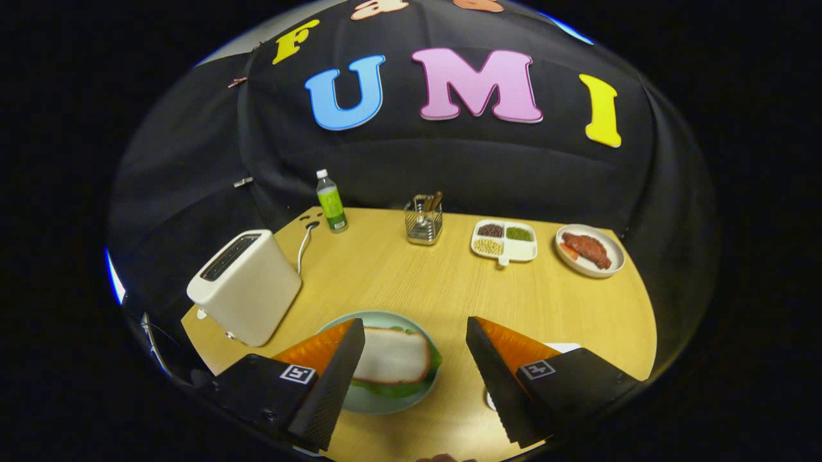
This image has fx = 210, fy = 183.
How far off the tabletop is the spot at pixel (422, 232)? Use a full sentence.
Measured up from the tabletop, the spot at pixel (422, 232) is at 1.4 inches.
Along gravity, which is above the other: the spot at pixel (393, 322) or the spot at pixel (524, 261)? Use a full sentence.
The one that's higher is the spot at pixel (393, 322).
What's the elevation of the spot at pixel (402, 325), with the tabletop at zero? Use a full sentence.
Relative to the tabletop, the height of the spot at pixel (402, 325) is 0.9 inches.
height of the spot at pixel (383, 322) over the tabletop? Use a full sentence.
Measured up from the tabletop, the spot at pixel (383, 322) is at 0.8 inches.
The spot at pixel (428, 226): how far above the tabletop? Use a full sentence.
The spot at pixel (428, 226) is 2.1 inches above the tabletop.
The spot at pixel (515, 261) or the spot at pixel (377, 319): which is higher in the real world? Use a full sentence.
The one that's higher is the spot at pixel (377, 319).
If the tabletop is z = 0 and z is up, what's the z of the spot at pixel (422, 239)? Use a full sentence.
Relative to the tabletop, the height of the spot at pixel (422, 239) is 0.8 inches.
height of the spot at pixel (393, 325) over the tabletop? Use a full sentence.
Relative to the tabletop, the height of the spot at pixel (393, 325) is 0.7 inches.
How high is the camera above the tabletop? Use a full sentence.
The camera is 12.3 inches above the tabletop.
